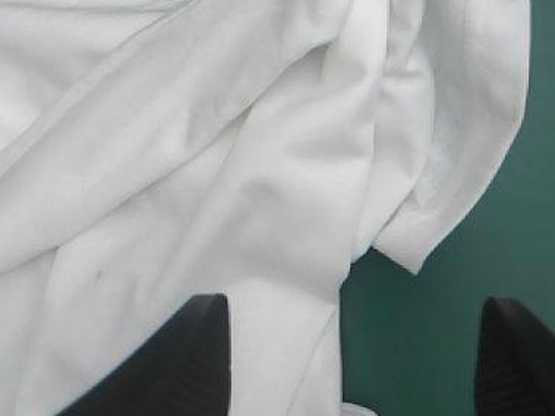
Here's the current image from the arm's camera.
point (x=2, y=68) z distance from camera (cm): 31
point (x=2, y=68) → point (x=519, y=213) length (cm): 22
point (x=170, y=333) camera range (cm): 11
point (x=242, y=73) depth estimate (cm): 28
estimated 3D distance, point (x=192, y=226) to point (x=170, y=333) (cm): 20
